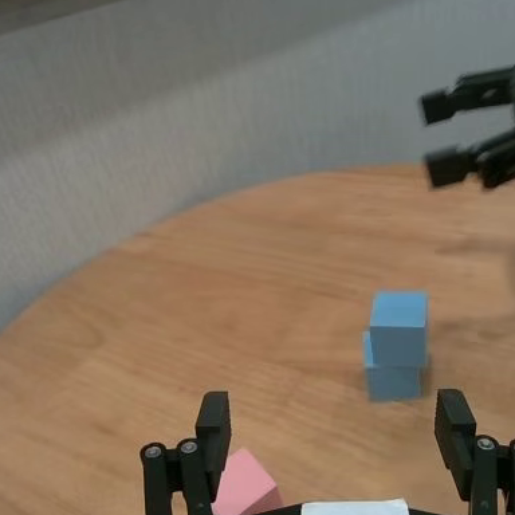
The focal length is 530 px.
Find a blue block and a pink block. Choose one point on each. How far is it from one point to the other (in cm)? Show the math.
Blue block: at (400, 313), depth: about 28.8 cm
Pink block: at (247, 491), depth: about 24.8 cm
Offset across the image: about 11.3 cm
Depth offset = 28.8 - 24.8 = 4.0 cm
Total distance = sqrt(offset across the image^2 + depth offset^2) = sqrt(11.3^2 + 4.0^2) = 12.0 cm
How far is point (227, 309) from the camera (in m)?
0.42
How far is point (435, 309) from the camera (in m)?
0.37
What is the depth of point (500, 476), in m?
0.14
